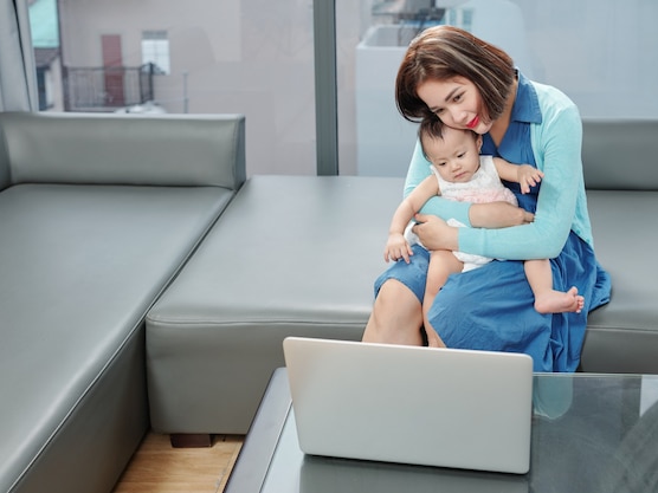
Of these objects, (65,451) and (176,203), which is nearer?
(65,451)

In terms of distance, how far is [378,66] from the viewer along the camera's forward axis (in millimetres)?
3462

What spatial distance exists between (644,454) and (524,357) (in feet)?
0.96

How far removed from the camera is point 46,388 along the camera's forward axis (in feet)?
5.92

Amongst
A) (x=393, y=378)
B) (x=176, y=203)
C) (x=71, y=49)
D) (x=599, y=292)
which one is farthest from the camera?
(x=71, y=49)

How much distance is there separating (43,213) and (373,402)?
5.66 feet

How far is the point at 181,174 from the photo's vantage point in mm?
3092

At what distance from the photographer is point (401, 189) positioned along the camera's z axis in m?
3.09

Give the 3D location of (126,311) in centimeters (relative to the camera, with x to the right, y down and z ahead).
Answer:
(-45, 15, 215)

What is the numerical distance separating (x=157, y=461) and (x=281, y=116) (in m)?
1.68

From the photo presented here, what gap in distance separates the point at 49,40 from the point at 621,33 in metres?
2.10

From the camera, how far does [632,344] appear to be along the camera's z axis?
6.78 ft

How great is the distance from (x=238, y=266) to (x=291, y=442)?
0.92m

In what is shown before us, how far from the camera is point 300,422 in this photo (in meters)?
1.46

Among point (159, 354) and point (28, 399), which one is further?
point (159, 354)

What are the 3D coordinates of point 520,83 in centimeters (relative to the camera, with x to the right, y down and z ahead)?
(40, -34, 200)

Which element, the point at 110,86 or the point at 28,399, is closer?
the point at 28,399

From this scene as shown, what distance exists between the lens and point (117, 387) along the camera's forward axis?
2033mm

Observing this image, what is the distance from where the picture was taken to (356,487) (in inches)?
55.1

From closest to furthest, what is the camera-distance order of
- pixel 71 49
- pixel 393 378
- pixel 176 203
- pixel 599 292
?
1. pixel 393 378
2. pixel 599 292
3. pixel 176 203
4. pixel 71 49

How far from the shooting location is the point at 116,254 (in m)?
2.48

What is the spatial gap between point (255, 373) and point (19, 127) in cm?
146

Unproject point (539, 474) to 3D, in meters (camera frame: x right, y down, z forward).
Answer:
(0.31, 0.34, 1.42)
